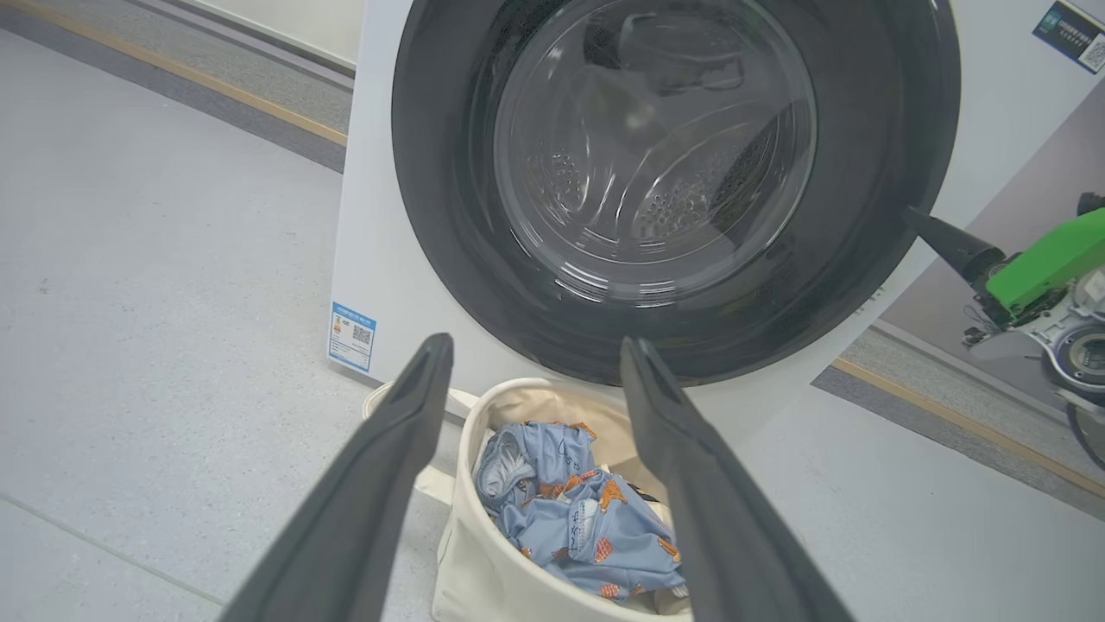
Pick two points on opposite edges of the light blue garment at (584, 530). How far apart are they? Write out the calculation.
True size ~ 22.1 cm
Opposite edges: (500, 429), (636, 592)
Size in pixels = sqrt((636 - 500)**2 + (592 - 429)**2) = 212 px
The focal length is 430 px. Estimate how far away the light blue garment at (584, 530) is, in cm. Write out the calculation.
Distance = focal length * true size / size in pixels = 430 * 22.1 / 212 = 44.8 cm
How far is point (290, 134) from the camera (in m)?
1.303
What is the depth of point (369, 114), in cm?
40.5
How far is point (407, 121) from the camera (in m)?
0.380
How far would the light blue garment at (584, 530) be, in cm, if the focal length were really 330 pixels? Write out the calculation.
Distance = focal length * true size / size in pixels = 330 * 22.1 / 212 = 34.4 cm
